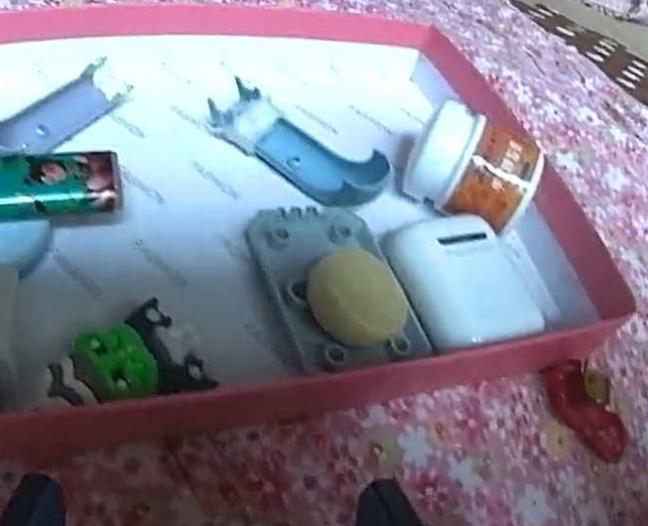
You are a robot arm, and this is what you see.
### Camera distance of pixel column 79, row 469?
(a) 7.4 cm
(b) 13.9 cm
b

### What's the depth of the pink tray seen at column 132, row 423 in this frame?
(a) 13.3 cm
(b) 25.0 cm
a

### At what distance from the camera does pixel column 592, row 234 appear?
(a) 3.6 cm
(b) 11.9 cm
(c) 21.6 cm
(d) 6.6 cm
c

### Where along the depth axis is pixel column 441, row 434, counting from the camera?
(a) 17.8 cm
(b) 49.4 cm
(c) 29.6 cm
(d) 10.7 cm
a

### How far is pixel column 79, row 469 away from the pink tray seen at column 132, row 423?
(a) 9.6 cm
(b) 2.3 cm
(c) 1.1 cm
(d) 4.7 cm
b

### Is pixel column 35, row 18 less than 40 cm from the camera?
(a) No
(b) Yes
b

